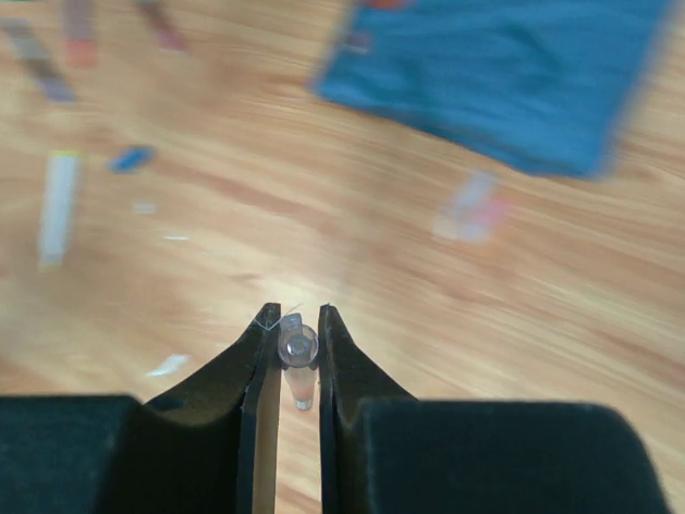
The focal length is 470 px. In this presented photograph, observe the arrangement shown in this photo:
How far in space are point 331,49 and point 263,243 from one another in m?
0.164

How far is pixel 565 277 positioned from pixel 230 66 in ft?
1.013

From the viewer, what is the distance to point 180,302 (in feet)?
1.260

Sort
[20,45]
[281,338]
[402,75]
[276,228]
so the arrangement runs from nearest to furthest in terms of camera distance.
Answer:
[281,338] → [402,75] → [276,228] → [20,45]

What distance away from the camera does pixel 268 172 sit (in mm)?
376

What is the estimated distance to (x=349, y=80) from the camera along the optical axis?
0.315 metres

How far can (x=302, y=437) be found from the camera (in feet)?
1.161

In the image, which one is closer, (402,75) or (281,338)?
(281,338)

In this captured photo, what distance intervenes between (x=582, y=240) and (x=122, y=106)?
39.1 centimetres

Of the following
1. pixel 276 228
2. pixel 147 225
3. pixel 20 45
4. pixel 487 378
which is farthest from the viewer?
pixel 20 45

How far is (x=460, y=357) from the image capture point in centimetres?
33.5

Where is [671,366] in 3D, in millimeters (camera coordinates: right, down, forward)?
(210, 70, 308)

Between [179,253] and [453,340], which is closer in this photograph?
[453,340]

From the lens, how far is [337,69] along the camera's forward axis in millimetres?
323

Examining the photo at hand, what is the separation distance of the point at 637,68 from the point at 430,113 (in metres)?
0.128

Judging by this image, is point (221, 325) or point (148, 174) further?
point (148, 174)

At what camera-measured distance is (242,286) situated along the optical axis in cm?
37.3

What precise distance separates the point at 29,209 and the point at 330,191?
0.291 m

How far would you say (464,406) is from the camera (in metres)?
0.034

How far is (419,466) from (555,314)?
1.067ft

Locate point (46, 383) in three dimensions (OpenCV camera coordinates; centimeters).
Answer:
(-26.6, 11.4, 40.6)

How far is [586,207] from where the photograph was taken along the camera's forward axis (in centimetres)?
32.5

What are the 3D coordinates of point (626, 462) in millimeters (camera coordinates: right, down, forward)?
(19, 14, 32)
